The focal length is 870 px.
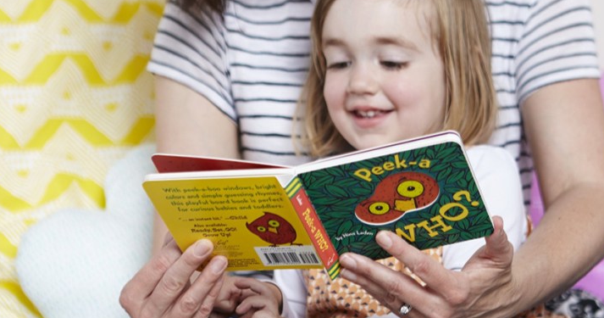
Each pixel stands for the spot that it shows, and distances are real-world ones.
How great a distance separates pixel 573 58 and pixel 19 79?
97 centimetres

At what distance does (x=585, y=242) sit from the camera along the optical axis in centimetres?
119

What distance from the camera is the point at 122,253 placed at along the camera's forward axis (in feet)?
4.89

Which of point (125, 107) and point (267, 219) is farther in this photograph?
point (125, 107)

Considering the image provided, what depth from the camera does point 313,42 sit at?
1410 millimetres

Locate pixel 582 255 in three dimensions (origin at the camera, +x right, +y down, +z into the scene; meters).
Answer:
(0.39, 0.13, 1.18)

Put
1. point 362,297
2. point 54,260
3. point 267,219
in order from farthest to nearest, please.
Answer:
point 54,260 > point 362,297 > point 267,219

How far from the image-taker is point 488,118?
1.35 metres

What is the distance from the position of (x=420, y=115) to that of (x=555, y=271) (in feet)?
1.01

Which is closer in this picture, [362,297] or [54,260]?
[362,297]

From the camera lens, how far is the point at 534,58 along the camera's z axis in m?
1.38

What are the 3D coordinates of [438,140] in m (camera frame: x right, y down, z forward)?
(0.14, -0.02, 0.88)

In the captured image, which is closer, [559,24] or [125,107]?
[559,24]

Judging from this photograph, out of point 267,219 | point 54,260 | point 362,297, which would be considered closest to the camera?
point 267,219

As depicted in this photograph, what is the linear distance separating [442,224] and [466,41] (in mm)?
462

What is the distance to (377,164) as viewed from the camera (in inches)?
35.8

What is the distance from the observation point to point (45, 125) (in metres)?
1.62

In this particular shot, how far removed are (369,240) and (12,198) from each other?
0.81m

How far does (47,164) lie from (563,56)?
92 centimetres

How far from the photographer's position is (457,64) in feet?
4.33

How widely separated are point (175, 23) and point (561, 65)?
2.14 feet

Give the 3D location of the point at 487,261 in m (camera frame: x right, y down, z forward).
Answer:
(0.21, 0.12, 0.97)

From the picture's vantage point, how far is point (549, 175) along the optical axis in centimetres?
133
